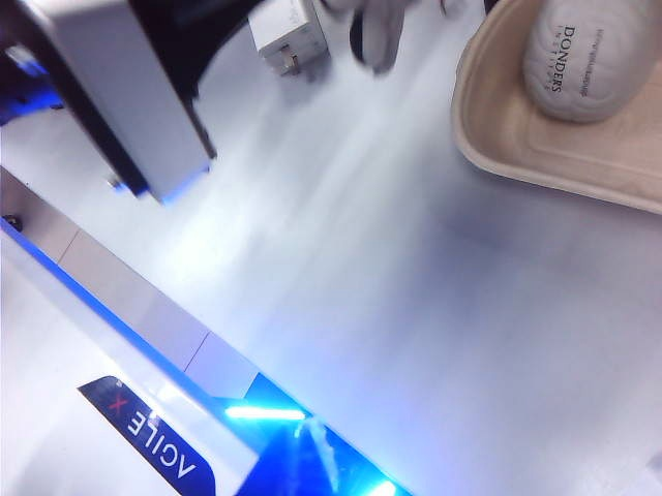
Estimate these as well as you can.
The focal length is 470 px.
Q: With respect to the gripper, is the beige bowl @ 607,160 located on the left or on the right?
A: Right
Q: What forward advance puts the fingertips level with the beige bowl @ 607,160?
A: 0.182 metres
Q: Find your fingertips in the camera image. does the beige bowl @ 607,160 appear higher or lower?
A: Higher
